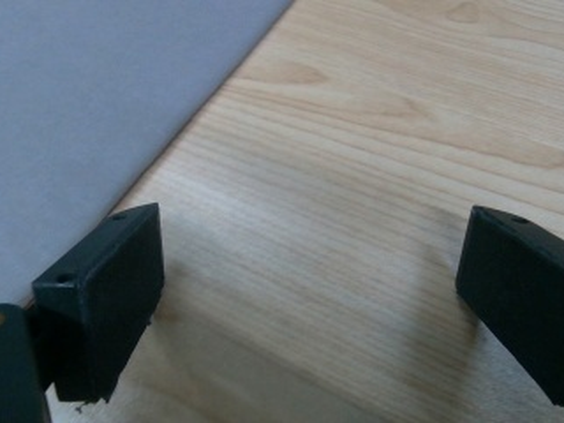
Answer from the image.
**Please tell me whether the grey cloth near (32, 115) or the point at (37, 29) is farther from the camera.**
the point at (37, 29)

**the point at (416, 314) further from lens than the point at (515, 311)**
yes

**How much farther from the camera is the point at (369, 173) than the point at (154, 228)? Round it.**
0.03 m

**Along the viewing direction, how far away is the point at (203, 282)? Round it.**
0.10 m

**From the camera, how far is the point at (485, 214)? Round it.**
0.08 m

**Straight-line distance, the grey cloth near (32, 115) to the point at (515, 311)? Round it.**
0.15 m

